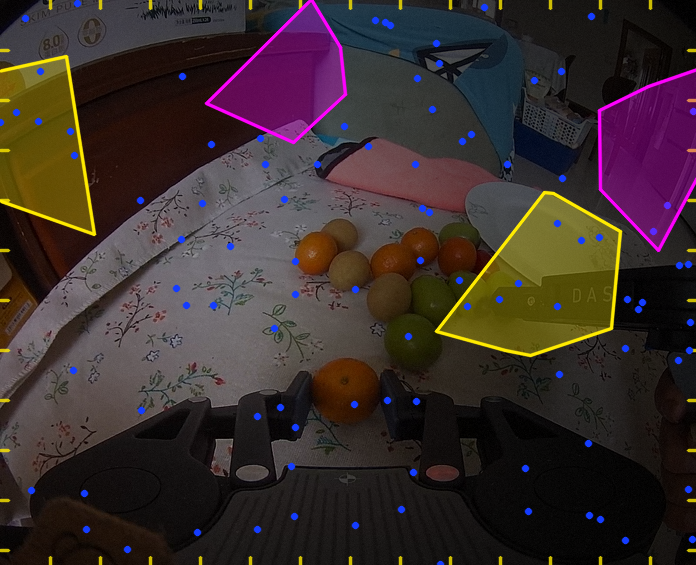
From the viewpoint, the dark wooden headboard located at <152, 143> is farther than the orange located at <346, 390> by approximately 104 millimeters.
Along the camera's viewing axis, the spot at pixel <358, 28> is 362 millimeters out.
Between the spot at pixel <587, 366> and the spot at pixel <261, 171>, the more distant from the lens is the spot at pixel <261, 171>.
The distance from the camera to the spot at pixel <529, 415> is 80 millimeters.
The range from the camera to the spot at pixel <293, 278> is 232 millimeters.
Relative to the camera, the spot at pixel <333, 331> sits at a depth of 202 millimeters.
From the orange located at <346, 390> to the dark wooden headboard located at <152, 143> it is 281 millimeters.
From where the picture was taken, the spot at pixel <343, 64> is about 413 millimeters away.
